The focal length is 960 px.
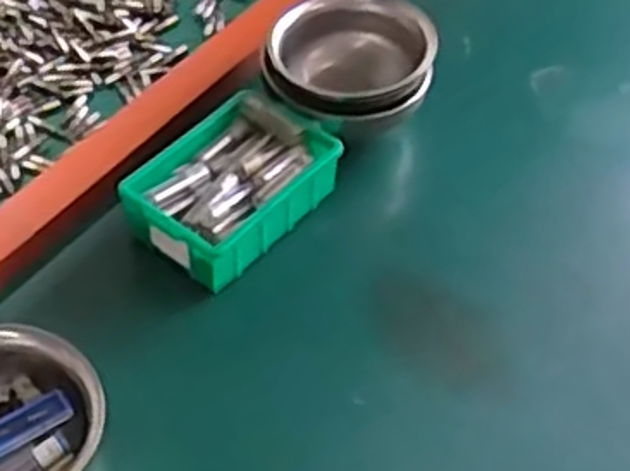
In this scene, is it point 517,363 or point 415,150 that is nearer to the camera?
point 517,363

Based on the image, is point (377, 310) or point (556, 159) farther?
point (556, 159)

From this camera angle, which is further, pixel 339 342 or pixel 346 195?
pixel 346 195

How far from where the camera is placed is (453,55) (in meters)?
0.866

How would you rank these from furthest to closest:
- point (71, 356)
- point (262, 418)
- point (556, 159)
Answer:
1. point (556, 159)
2. point (262, 418)
3. point (71, 356)

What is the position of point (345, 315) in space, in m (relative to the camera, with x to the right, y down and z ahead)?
(0.021, 0.057, 0.688)

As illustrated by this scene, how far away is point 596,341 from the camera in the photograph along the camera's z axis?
2.129ft

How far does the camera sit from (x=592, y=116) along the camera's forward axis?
0.829m

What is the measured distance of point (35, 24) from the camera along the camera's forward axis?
80.0 cm

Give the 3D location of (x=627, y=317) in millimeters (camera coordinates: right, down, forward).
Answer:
(206, 55, 656)

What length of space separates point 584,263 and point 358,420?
19.6 centimetres

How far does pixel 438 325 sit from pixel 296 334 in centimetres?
9.8

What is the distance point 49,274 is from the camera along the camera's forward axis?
0.659 m

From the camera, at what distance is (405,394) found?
0.643 m

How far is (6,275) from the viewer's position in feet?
2.128

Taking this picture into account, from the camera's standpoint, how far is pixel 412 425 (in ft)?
2.072

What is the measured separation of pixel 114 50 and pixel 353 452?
15.94 inches

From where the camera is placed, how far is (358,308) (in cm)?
69.5

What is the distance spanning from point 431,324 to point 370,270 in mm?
72

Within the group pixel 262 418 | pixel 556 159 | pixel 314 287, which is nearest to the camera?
pixel 262 418

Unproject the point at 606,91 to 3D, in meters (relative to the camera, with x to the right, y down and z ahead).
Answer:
(0.249, -0.122, 0.862)

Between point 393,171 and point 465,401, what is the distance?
0.236 m

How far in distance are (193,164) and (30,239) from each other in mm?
128
